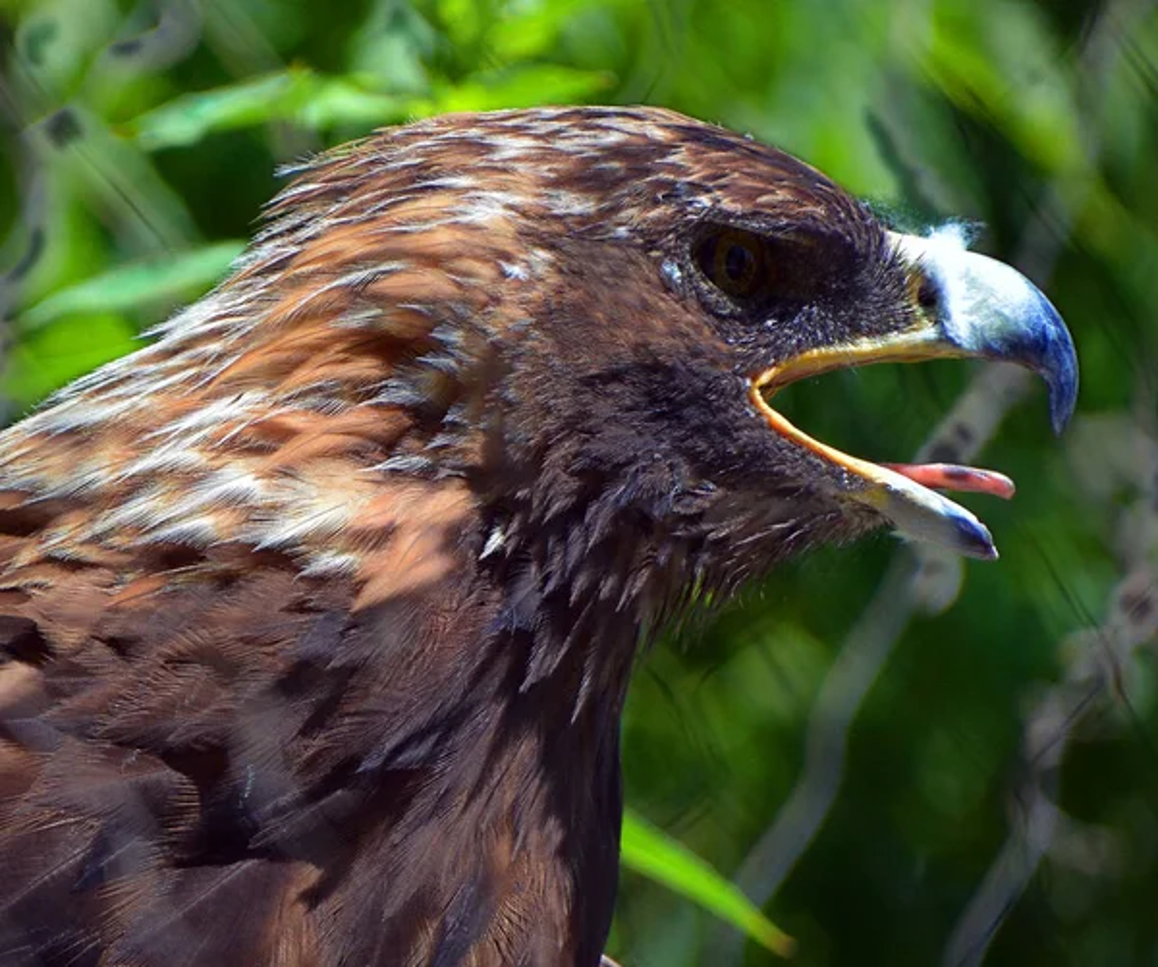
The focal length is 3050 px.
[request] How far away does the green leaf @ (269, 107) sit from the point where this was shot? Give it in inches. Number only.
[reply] 28.1
